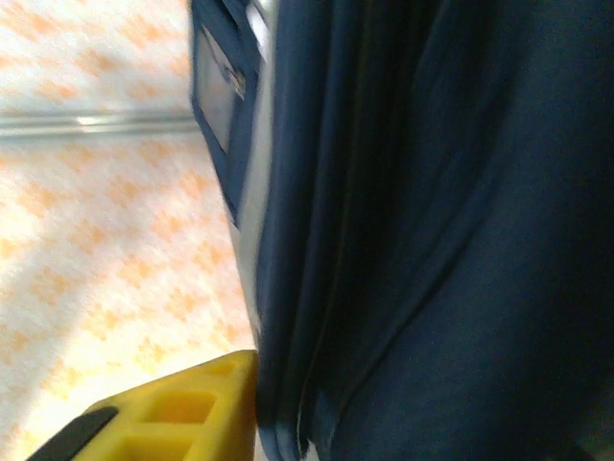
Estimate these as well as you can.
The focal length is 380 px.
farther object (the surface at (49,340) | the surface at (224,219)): the surface at (224,219)
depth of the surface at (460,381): 6.8 cm
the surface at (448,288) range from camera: 7.4 cm
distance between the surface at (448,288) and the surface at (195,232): 65.7 cm
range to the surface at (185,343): 63.8 cm
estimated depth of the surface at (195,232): 68.6 cm
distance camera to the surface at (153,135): 69.4 cm
